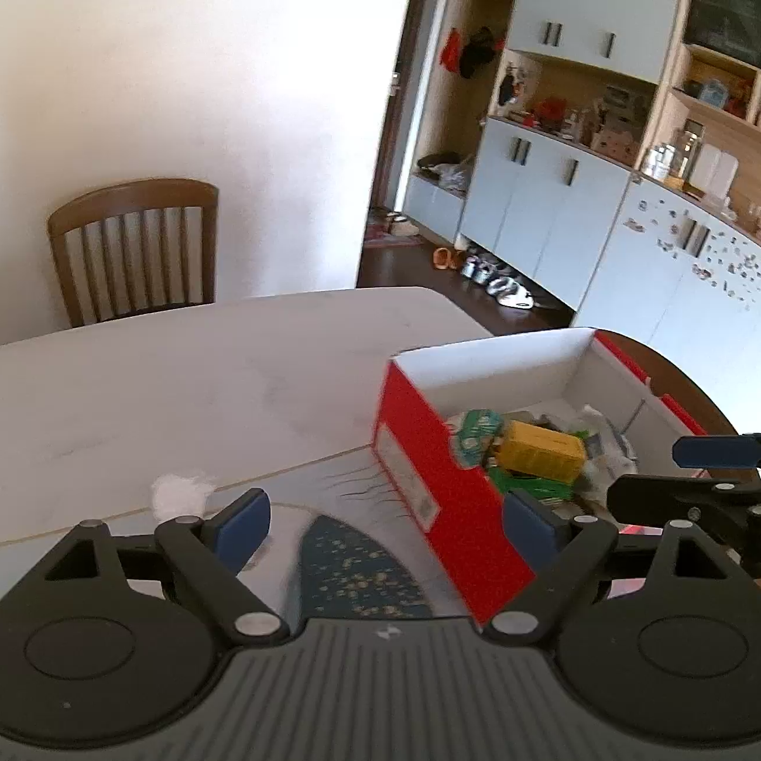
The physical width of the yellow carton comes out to 1.6 inches.
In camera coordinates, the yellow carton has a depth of 13.6 inches.
